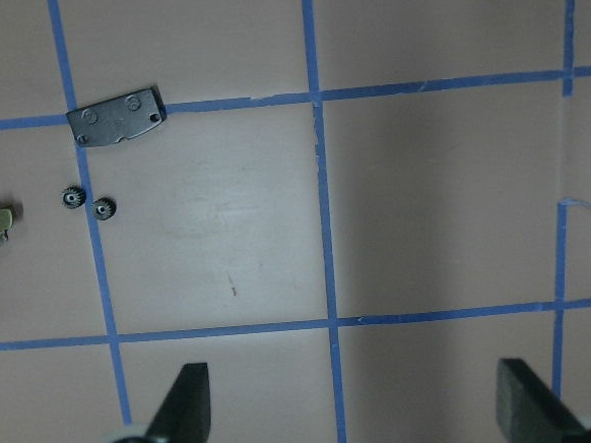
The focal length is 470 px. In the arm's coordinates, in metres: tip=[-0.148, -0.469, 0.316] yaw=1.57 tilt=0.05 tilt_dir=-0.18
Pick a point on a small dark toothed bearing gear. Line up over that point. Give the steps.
Small dark toothed bearing gear: at (72, 194)
Where the gripper would land: (330, 204)
Error right in the picture ≈ -0.260 m
Error up in the picture ≈ 0.017 m
Picture right, in the arm's axes = (cos(yaw), sin(yaw)) = (cos(1.57), sin(1.57)) = (0.001, 1.000)
Picture up, in the arm's axes = (-sin(yaw), cos(yaw)) = (-1.000, 0.001)
Move = error right × picture right + error up × picture up = -0.260 × (0.001, 1.000) + 0.017 × (-1.000, 0.001) = (-0.017, -0.260) m
New position = tip + move = (-0.148, -0.469) + (-0.017, -0.260) = (-0.165, -0.729) m
Distance to move = √((-0.017)² + (-0.260)²) = 0.261 m
Lined up to begin with (within 0.02 m)? 0.261 ≥ 0.02, so no
